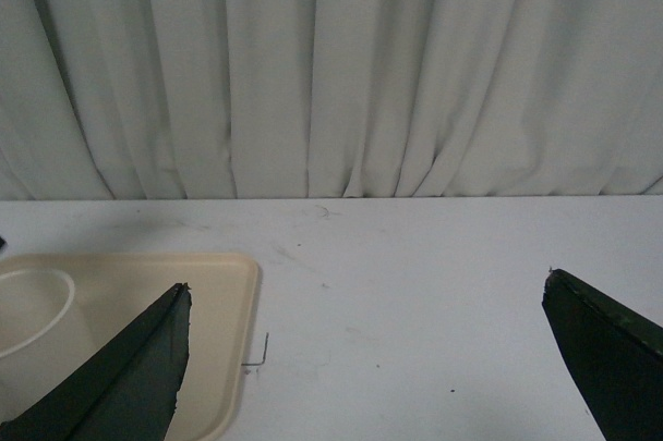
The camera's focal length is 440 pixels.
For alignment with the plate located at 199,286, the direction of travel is left.
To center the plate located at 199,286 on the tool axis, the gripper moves 0.13 metres left and 0.26 metres down.
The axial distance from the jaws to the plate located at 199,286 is 0.27 metres.
